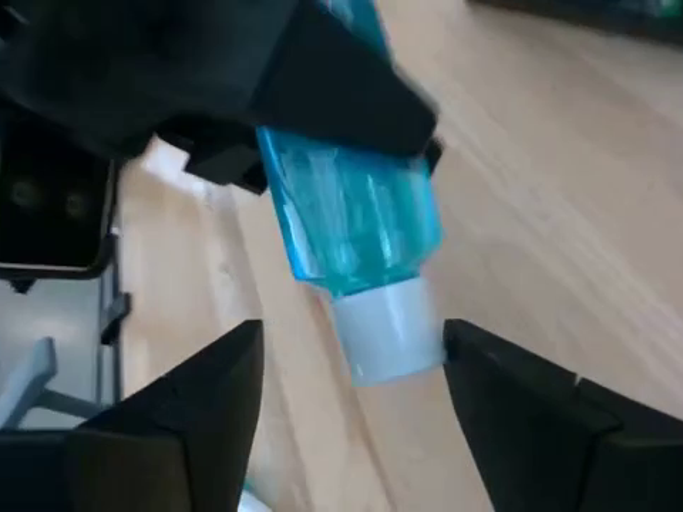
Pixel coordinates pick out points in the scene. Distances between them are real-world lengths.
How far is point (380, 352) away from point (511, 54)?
22.2cm

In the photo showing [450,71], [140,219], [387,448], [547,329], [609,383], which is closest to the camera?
[609,383]

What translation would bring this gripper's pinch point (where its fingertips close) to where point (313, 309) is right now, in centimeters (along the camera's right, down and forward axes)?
(-2.0, 1.4, 17.6)

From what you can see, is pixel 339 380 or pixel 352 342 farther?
pixel 339 380

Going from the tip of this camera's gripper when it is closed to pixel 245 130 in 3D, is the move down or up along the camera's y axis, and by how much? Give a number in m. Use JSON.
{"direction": "up", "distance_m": 0.056}

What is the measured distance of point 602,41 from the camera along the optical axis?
0.739 feet

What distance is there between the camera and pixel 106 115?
0.094 meters

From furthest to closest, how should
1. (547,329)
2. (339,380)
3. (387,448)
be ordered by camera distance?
(339,380) > (387,448) > (547,329)

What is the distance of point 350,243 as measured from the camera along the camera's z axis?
9.7 cm

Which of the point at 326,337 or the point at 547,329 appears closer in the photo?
the point at 547,329

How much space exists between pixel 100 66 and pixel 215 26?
2.4 cm

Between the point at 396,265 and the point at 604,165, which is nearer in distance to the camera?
the point at 396,265

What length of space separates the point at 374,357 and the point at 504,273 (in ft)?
0.454

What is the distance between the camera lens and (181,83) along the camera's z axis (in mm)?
89

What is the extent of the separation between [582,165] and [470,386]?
0.159 metres

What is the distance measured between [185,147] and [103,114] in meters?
0.053

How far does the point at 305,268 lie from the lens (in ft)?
0.331

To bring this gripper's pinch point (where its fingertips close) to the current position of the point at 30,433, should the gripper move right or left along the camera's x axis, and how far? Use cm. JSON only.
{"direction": "left", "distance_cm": 2.6}

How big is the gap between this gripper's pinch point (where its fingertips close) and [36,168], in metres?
0.100

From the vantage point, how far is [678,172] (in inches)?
7.35

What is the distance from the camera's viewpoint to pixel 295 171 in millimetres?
99

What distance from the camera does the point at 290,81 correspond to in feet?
0.292

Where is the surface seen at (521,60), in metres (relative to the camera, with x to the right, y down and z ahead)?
(0.095, -0.104, 0.250)

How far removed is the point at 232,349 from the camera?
8.4 cm

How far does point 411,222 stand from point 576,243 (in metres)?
0.133

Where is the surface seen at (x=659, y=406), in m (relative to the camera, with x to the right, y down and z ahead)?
(0.110, 0.052, 0.166)

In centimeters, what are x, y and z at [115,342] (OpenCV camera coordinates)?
(-22.9, 8.7, 44.6)
